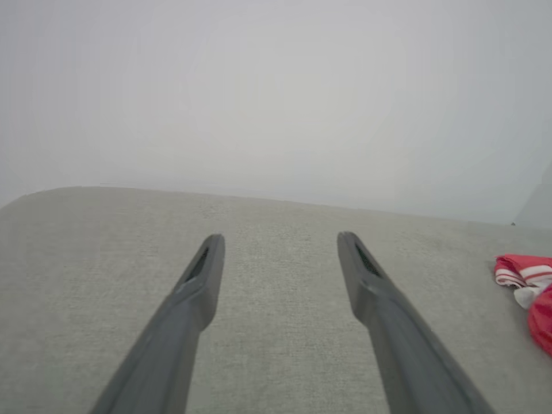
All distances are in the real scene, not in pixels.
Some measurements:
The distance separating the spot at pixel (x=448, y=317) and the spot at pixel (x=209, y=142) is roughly 44 centimetres.
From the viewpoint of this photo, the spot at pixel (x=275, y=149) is 54 centimetres away.
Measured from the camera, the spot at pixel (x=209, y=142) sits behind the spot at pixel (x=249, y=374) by 32 centimetres.
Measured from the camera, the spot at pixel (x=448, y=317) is 25 centimetres away.
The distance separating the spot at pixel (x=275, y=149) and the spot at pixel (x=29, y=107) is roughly 42 centimetres.
